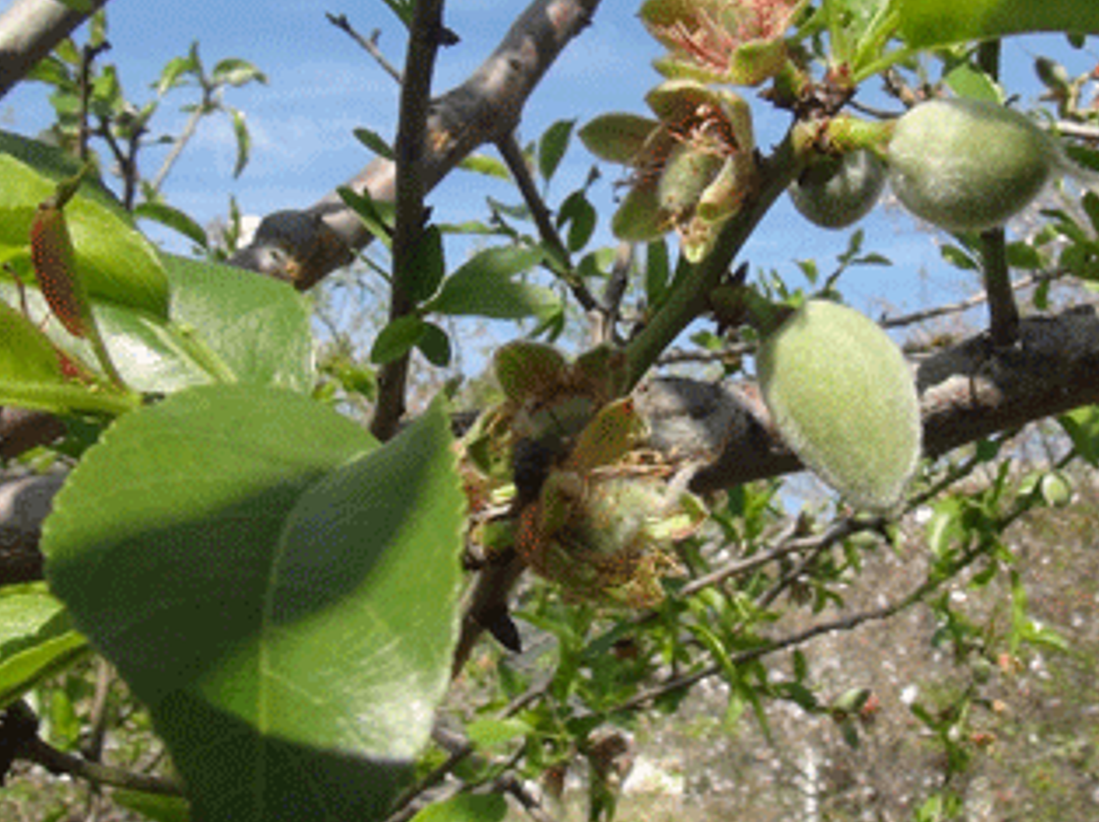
Distance of the green almond fruit at [845, 404] relative to the fruit stem at [715, 257]? Answer: 2.0 cm.
For this image, determine the depth of the green almond fruit at [845, 404]. Answer: 15.3 cm.
As seen in the photo, which lies farther from the camera: the dried flower remnant at [572, 477] or the point at [222, 736]? Answer: The dried flower remnant at [572, 477].
Is the fruit stem at [715, 257] further away from the camera than the point at [407, 701]? Answer: Yes.
